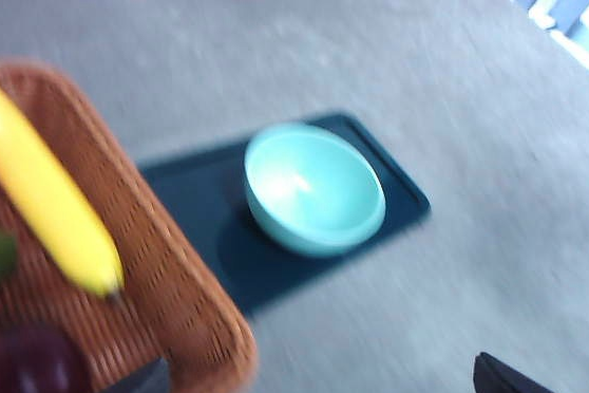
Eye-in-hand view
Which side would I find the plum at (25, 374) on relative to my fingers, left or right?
left
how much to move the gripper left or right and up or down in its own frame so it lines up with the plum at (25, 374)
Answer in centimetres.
left by 14.9cm, then down by 6.9cm
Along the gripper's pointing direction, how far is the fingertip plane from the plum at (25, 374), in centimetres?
~9.8cm
